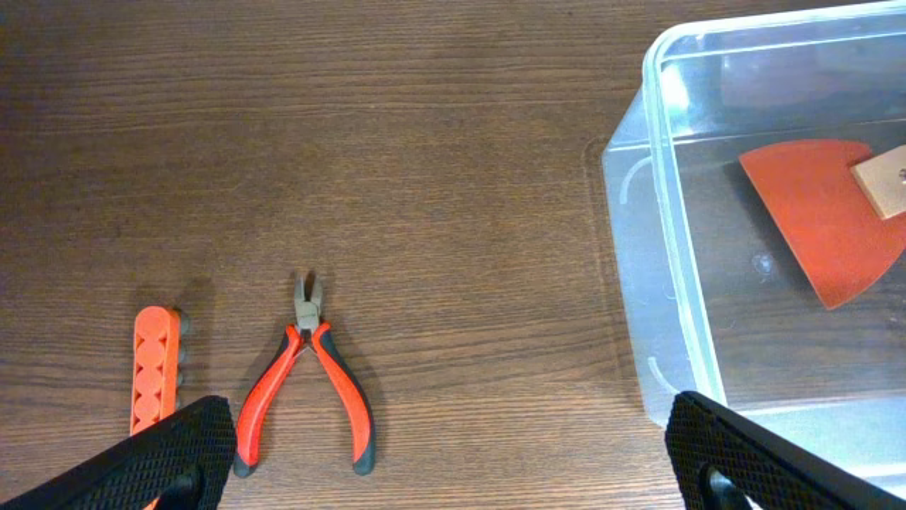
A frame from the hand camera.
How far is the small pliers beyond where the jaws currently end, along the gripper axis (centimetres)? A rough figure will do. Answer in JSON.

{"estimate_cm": 14}

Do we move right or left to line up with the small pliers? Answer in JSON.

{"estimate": "left"}

